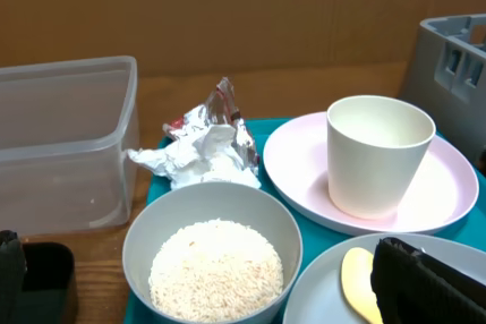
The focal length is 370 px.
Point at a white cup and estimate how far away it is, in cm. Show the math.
Pixel: (381, 133)
Edges: (381, 96), (381, 216)
Span in the image = 216 - 96 = 120 px
Physical span ≈ 9.9 cm
Distance = focal length * physical span / span in the image = 370 * 9.9 / 120 = 30.5 cm
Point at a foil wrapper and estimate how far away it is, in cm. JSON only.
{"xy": [216, 112], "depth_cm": 41.7}
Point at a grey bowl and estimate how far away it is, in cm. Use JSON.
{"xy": [206, 201], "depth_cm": 30.2}
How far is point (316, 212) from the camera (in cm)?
29.7
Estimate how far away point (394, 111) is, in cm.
30.6
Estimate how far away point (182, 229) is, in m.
0.30
